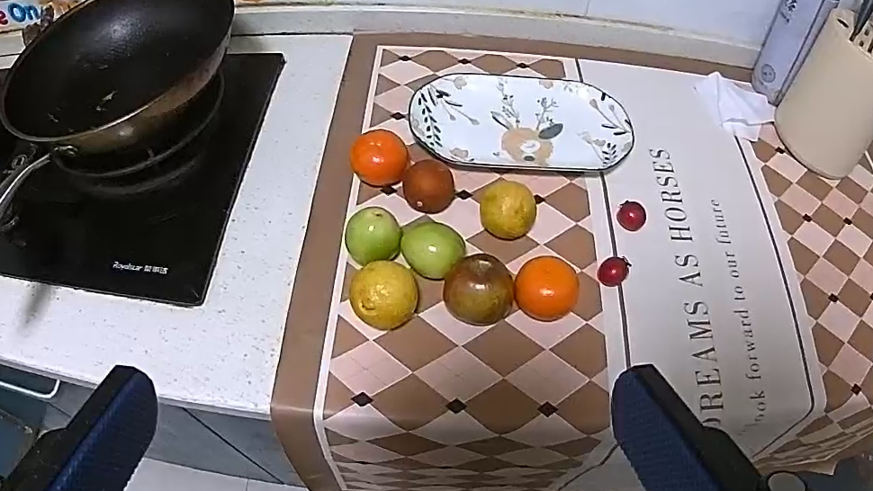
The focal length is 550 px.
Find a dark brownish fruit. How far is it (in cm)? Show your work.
Pixel: (481, 284)
Edge pixels: (478, 254), (478, 325)
Apparent size = 325 - 254 = 71 px
Real size: about 6.4 cm
Depth = focal length * real size / apparent size = 550 * 6.4 / 71 = 49.6 cm
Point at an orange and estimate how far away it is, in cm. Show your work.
Pixel: (546, 284)
Edge pixels: (547, 255), (547, 320)
Apparent size = 320 - 255 = 65 px
Real size: about 6.0 cm
Depth = focal length * real size / apparent size = 550 * 6.0 / 65 = 50.8 cm
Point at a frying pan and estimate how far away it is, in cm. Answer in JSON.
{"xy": [111, 73], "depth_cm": 65.9}
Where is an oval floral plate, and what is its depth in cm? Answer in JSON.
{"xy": [491, 121], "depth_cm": 65.7}
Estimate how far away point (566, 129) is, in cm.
64.8
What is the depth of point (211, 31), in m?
0.615
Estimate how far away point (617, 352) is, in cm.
47.9
